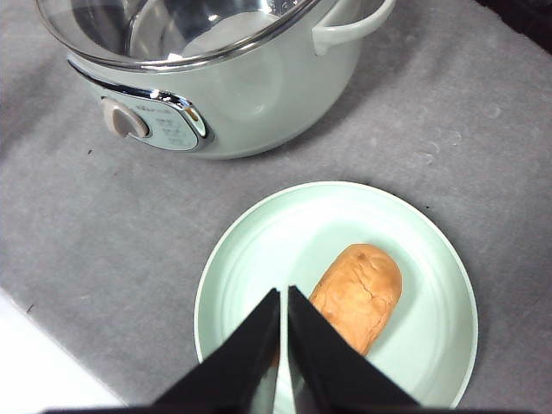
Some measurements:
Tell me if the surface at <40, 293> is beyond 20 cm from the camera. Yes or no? yes
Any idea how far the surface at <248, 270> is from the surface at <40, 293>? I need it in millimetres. roughly 194 mm
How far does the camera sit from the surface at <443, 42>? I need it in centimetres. roughly 37.7 cm
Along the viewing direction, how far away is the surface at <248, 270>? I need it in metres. roughly 0.324 m
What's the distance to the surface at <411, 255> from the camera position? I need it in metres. roughly 0.305 m
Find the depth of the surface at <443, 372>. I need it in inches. roughly 10.7 in
